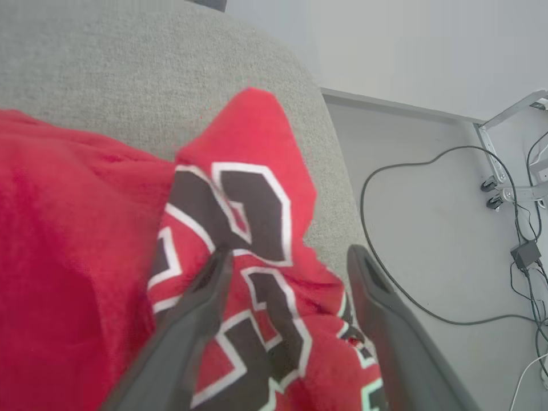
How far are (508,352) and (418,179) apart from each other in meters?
0.475

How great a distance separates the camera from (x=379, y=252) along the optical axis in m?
0.609

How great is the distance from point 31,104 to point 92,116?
33mm

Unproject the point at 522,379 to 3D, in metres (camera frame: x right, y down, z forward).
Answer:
(0.599, 0.422, 0.623)

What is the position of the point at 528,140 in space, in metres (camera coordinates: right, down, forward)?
(0.932, -0.240, 0.961)

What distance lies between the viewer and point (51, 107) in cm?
16.4

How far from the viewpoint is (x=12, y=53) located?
0.168 metres

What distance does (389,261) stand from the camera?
24.00 inches

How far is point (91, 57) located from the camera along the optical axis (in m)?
0.180

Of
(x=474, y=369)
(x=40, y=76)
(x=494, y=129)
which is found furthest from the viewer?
(x=494, y=129)

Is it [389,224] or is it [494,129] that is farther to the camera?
[494,129]

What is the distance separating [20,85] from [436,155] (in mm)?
878

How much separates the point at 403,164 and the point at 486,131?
39.2cm

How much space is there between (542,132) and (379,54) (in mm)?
926

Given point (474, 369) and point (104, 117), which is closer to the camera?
point (104, 117)

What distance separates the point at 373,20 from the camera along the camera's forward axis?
523 mm

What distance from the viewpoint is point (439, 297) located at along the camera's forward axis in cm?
62.2

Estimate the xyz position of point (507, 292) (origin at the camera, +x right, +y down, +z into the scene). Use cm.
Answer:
(61.3, 22.9, 69.5)

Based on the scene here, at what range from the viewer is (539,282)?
748 mm

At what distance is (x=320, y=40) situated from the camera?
1.824 feet

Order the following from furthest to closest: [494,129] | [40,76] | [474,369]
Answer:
[494,129] → [474,369] → [40,76]

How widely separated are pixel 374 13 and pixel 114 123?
546 mm

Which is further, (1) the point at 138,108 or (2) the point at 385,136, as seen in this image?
(2) the point at 385,136
